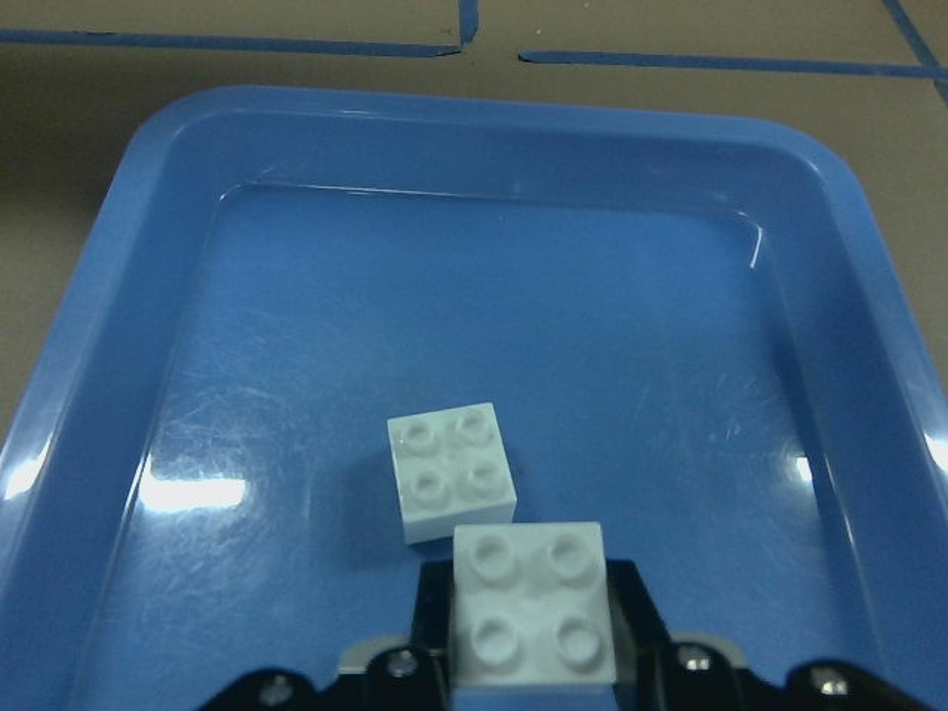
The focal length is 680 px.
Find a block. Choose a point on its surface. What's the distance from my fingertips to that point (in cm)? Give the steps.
Where the fingertips would meet: pixel (529, 608), depth ≈ 16.0 cm
Block: pixel (452, 473), depth ≈ 19.4 cm
Forward = object depth - fingertip depth = 19.4 - 16.0 = 3.4 cm
Right of the fingertips ≈ -1.9 cm
Down from the fingertips ≈ -2.5 cm
Straight-line distance = √(forward² + right² + down²) = √(3.4² + (-1.9)² + (-2.5)²) = 4.6 cm
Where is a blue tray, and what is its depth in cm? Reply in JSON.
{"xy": [667, 295], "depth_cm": 26.0}
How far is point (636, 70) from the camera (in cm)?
34.1
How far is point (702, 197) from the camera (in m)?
0.28
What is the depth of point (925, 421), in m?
0.20
